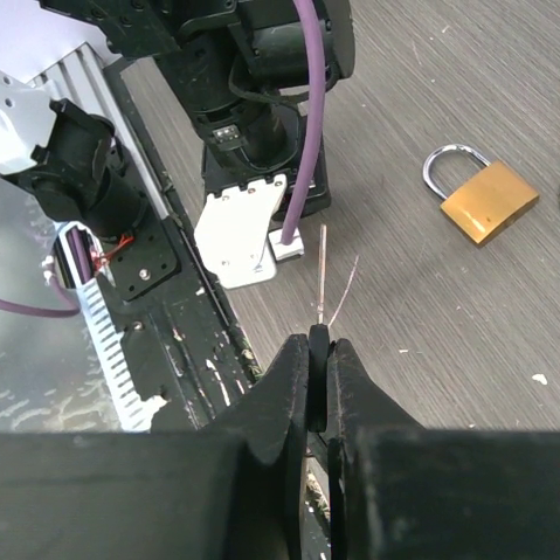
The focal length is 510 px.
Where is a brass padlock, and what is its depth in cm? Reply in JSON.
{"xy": [488, 198], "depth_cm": 42.9}
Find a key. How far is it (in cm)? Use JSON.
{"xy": [318, 365], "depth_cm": 12.0}
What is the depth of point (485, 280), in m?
0.421
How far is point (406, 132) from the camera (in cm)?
49.4
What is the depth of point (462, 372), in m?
0.400
